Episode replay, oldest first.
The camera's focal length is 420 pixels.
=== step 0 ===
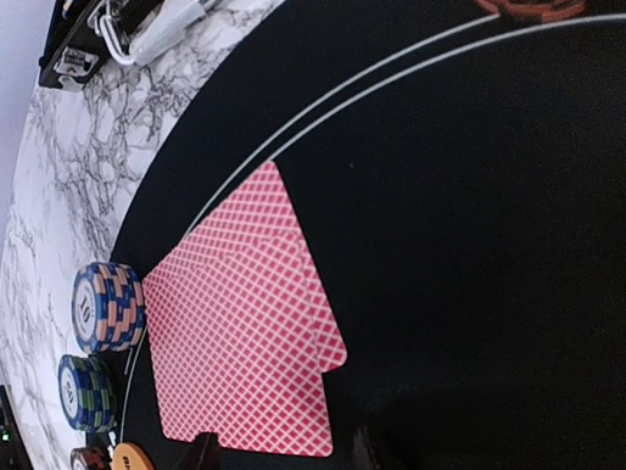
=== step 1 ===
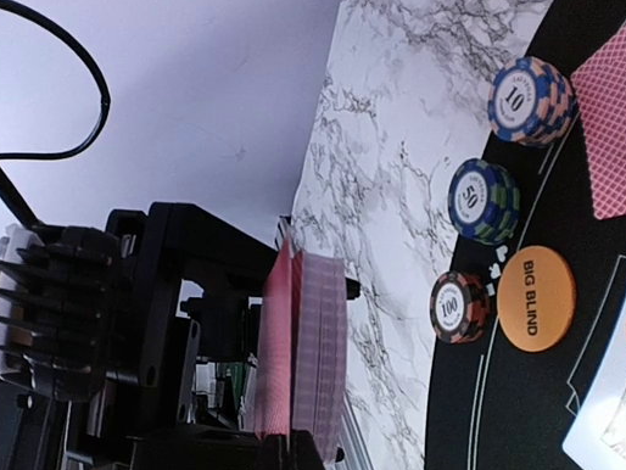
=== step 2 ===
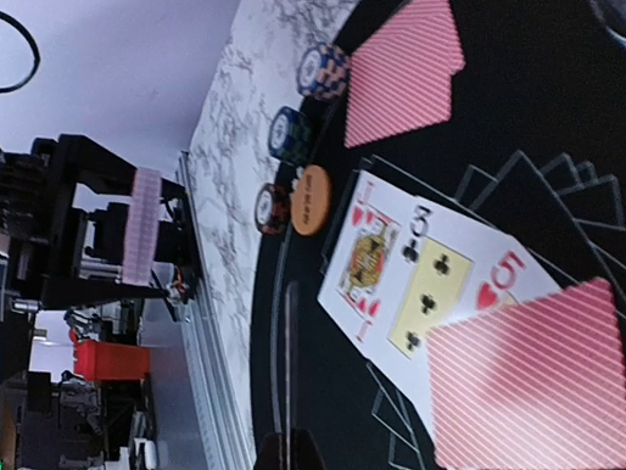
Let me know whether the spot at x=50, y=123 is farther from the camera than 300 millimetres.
yep
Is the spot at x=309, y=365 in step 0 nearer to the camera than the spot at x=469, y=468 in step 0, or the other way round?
the spot at x=469, y=468 in step 0
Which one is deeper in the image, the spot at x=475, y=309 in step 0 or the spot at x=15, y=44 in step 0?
the spot at x=15, y=44 in step 0
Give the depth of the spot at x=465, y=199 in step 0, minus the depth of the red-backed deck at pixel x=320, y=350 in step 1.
-28 millimetres
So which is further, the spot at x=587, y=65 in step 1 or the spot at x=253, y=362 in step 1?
the spot at x=253, y=362 in step 1
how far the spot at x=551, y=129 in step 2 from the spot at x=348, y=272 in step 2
~141 millimetres
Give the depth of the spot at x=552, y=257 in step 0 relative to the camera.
~74 millimetres
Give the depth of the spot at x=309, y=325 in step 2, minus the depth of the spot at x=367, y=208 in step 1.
-102 millimetres
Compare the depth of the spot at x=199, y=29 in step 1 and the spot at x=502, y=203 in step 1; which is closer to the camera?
the spot at x=502, y=203 in step 1
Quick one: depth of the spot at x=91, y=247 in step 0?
~218 millimetres
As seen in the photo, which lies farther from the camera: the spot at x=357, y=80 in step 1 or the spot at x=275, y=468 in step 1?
the spot at x=357, y=80 in step 1
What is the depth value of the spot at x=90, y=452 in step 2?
~2633 millimetres
